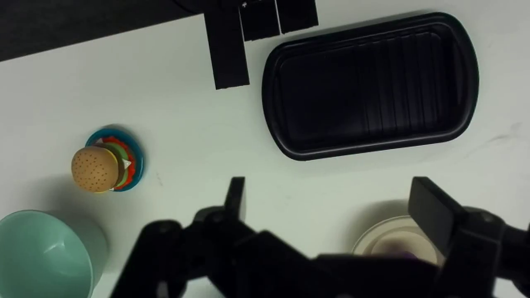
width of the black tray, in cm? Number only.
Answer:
15.7
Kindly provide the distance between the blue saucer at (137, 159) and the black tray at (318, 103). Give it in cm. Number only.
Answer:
27.7
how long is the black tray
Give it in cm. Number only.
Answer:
26.2
